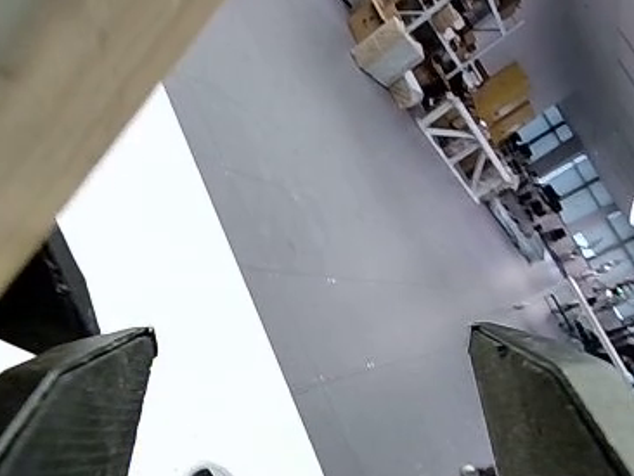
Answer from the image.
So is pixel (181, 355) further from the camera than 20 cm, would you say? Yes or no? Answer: Yes.
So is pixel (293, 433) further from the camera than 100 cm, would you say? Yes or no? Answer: No.
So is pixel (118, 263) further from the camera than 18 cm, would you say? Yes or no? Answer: Yes.
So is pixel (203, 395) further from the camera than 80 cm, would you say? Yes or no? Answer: No.
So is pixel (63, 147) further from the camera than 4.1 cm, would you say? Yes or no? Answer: Yes.
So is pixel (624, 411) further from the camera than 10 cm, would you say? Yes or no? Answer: No.
